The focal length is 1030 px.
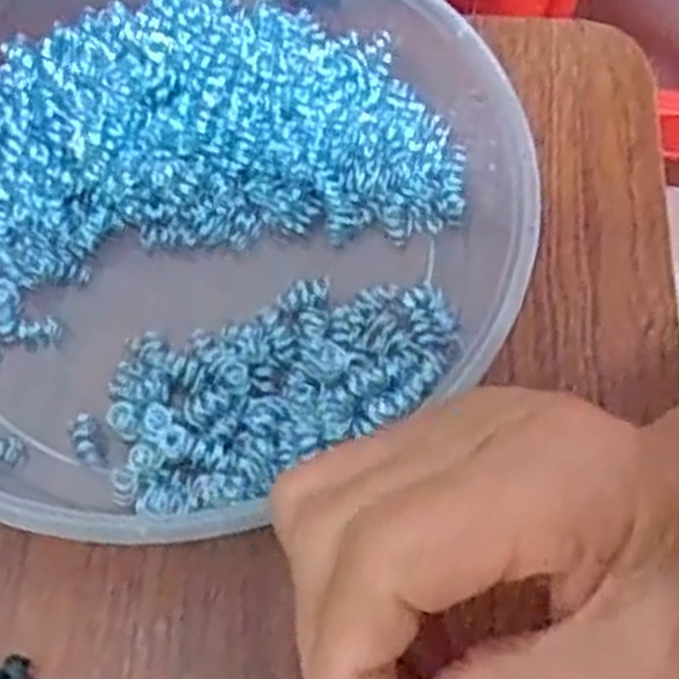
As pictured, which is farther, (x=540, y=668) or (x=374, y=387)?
(x=374, y=387)

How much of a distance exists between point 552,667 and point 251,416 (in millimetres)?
136

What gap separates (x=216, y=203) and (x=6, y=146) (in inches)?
2.94

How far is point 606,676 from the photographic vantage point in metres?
0.199

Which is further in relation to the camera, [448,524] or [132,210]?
[132,210]

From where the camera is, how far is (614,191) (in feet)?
1.209

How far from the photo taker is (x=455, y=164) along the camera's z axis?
0.359 m

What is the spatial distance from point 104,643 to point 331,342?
0.110 m

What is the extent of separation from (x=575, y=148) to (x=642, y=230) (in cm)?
3.9

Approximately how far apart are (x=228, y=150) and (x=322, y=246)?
4.6 centimetres

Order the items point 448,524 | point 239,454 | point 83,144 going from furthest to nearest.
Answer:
point 83,144, point 239,454, point 448,524

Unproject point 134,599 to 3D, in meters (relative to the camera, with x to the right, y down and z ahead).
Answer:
(-0.060, 0.075, 0.308)

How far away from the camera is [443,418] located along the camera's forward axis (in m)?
0.223

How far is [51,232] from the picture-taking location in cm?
34.8

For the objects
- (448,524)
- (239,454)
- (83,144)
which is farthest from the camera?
(83,144)

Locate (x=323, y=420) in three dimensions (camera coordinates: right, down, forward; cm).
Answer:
(-0.5, 2.3, 30.6)

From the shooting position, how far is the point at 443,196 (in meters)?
0.357

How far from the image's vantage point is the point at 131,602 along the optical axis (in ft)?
1.010

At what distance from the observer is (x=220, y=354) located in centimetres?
33.1

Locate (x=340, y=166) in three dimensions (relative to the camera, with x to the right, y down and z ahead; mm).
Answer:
(0, -60, 354)

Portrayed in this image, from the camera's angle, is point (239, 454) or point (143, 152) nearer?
point (239, 454)

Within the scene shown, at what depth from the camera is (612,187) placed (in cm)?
36.9

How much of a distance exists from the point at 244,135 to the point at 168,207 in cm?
3.6
